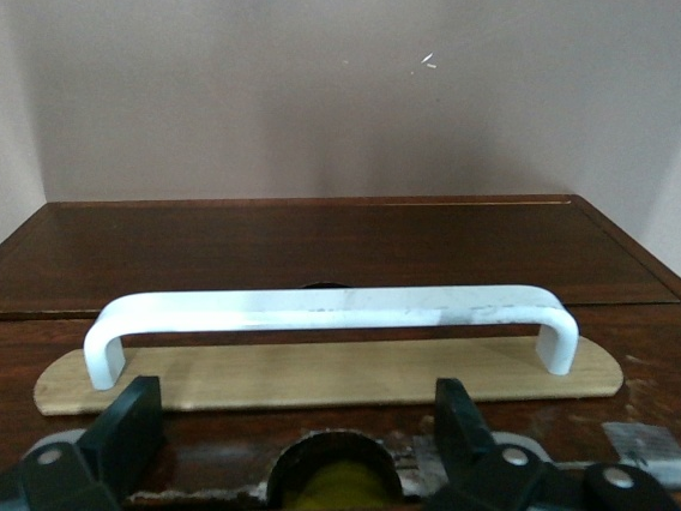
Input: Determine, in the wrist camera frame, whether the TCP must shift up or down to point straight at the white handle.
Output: up
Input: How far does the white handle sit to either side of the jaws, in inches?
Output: 1.4 left
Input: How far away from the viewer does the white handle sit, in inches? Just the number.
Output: 5.8
